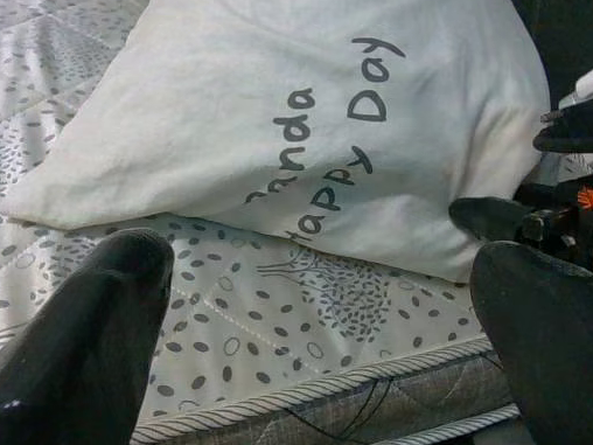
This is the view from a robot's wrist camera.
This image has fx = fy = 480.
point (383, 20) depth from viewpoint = 11.5 inches
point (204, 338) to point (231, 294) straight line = 1.4 inches
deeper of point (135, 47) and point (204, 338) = Point (135, 47)
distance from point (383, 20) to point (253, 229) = 6.3 inches
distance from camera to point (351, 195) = 12.0 inches
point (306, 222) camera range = 12.8 inches
